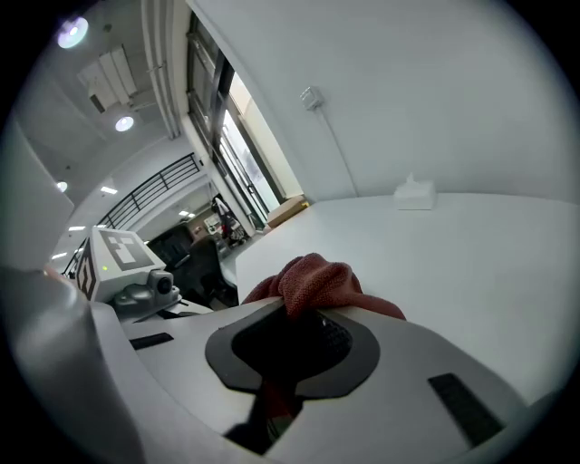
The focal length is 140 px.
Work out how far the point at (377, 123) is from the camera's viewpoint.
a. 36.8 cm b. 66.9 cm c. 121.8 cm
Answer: a
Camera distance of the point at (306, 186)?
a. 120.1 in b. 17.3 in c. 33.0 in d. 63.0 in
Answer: c
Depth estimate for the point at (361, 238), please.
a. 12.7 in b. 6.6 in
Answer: a
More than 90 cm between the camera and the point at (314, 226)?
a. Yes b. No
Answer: b
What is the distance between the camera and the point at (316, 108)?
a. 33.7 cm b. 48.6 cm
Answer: b
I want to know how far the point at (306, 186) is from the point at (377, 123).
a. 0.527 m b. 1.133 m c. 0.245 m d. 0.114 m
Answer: a
